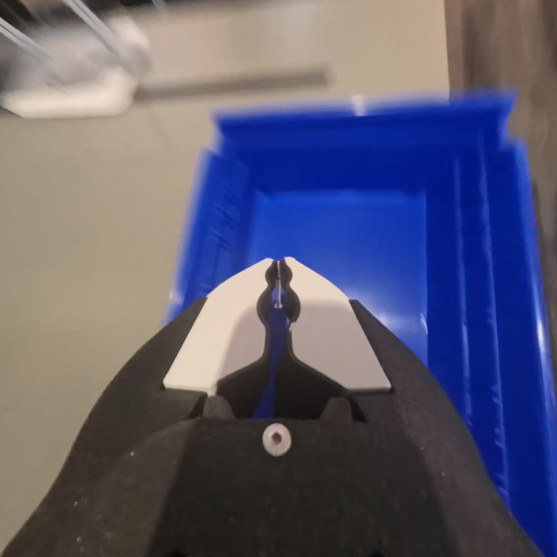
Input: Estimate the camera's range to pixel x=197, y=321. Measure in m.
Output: 0.084 m
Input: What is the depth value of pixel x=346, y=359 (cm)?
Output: 7.1 cm
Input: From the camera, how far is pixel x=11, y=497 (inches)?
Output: 10.0 in
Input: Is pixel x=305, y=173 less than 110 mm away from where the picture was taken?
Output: No
